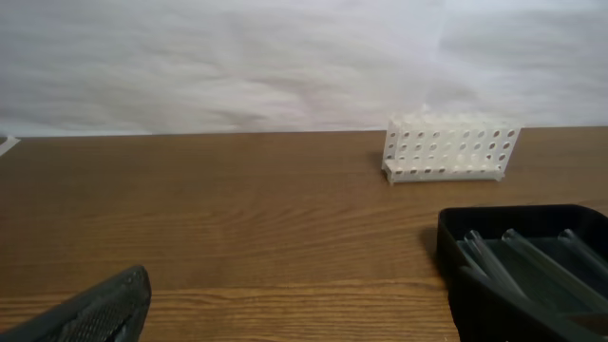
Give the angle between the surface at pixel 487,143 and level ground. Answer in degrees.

90

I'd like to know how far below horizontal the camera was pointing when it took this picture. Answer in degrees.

30

